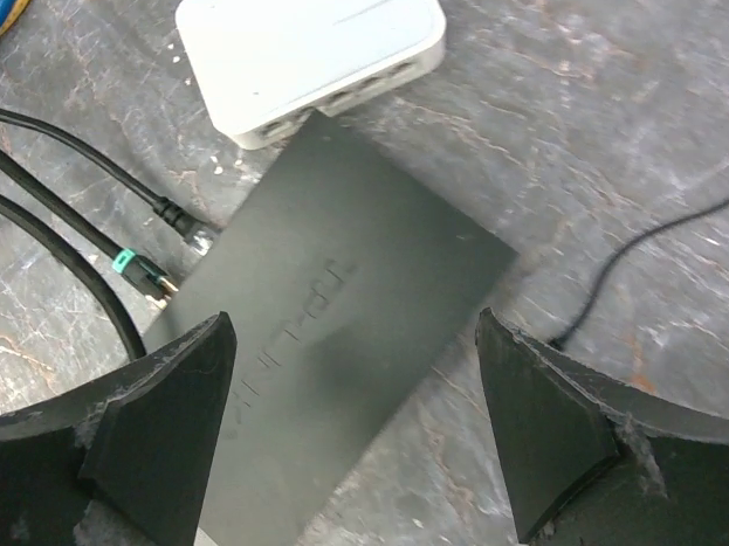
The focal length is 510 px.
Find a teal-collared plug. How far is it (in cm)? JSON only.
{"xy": [133, 265], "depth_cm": 21.8}
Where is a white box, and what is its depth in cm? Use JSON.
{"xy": [298, 48], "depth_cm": 21.0}
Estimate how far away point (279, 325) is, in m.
0.198
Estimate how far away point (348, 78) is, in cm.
20.5
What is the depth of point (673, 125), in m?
0.204
